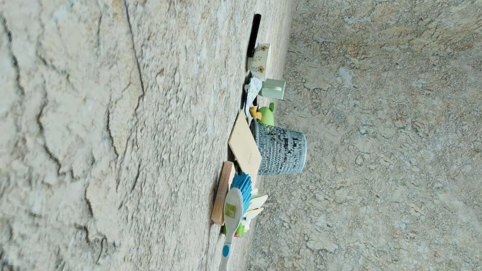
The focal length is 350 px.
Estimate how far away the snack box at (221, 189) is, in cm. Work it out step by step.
Opposite edges: (230, 161), (216, 224)
Real size parallel to the image plane ~ 17.2 cm
Apparent size = sqrt((230 - 216)**2 + (224 - 161)**2) = 65 px
Depth = focal length * real size / apparent size = 350 * 17.2 / 65 = 92.6 cm
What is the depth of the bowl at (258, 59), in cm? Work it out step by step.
Opposite edges: (268, 43), (262, 80)
Real size parallel to the image plane ~ 11.5 cm
Apparent size = sqrt((268 - 262)**2 + (80 - 43)**2) = 37 px
Depth = focal length * real size / apparent size = 350 * 11.5 / 37 = 108.8 cm
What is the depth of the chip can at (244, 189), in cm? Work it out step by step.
Opposite edges: (236, 161), (222, 233)
Real size parallel to the image plane ~ 23.3 cm
Apparent size = sqrt((236 - 222)**2 + (233 - 161)**2) = 73 px
Depth = focal length * real size / apparent size = 350 * 23.3 / 73 = 111.7 cm
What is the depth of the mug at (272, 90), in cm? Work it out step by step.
Opposite edges: (259, 91), (283, 95)
Real size parallel to the image plane ~ 10.6 cm
Apparent size = sqrt((283 - 259)**2 + (95 - 91)**2) = 24 px
Depth = focal length * real size / apparent size = 350 * 10.6 / 24 = 154.6 cm
